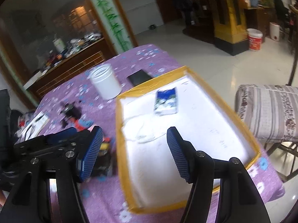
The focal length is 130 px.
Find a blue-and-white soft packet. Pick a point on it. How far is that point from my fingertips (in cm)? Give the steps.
Where the fingertips would meet: pixel (133, 129), depth ≈ 12.9 cm
Blue-and-white soft packet: pixel (165, 102), depth ≈ 30.7 cm
Forward = object depth - fingertip depth = 30.7 - 12.9 = 17.8 cm
Right of the fingertips ≈ 8.0 cm
Down from the fingertips ≈ -1.5 cm
Straight-line distance = √(forward² + right² + down²) = √(17.8² + 8.0² + (-1.5)²) = 19.6 cm
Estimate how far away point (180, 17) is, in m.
4.071
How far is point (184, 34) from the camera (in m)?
2.820
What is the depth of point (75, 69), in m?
1.305
